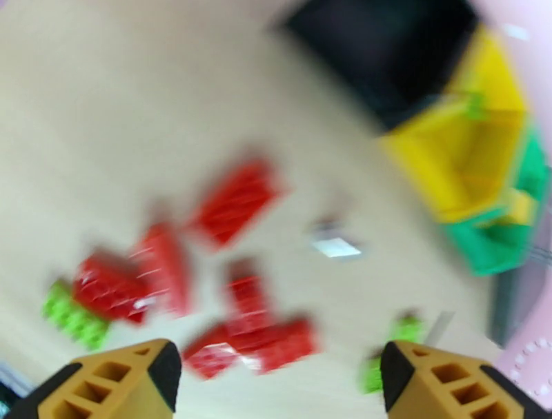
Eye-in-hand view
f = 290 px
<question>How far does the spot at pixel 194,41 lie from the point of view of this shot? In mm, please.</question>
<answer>181 millimeters</answer>
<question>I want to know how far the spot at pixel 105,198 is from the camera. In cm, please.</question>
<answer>18.7 centimeters</answer>
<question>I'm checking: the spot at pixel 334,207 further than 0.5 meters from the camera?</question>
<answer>no</answer>
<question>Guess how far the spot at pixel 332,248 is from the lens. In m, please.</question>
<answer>0.223 meters</answer>
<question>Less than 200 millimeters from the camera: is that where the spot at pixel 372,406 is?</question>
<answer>no</answer>
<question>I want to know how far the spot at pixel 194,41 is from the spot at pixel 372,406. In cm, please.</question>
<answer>49.4 centimeters</answer>
